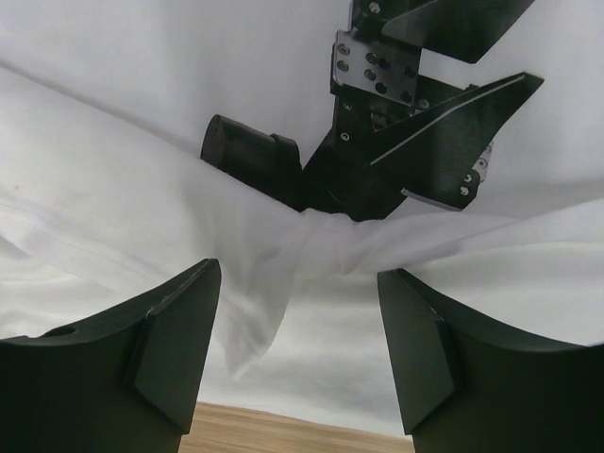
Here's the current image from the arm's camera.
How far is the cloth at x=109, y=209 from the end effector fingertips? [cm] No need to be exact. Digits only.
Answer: 9
